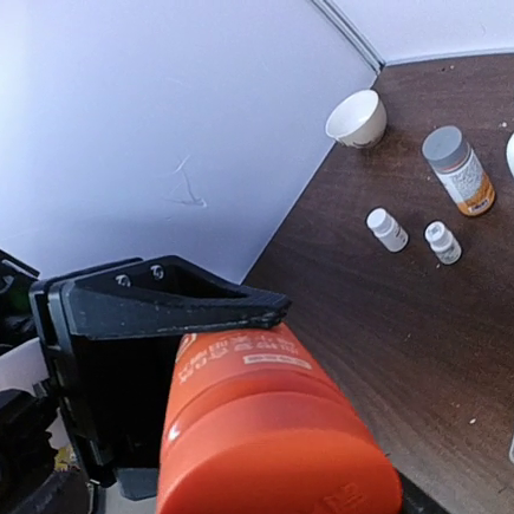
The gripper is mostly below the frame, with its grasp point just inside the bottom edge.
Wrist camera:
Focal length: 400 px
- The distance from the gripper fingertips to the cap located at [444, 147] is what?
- 41.7cm.
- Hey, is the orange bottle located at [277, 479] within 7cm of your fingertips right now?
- Yes
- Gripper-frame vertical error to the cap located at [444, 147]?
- Up by 7.1cm.
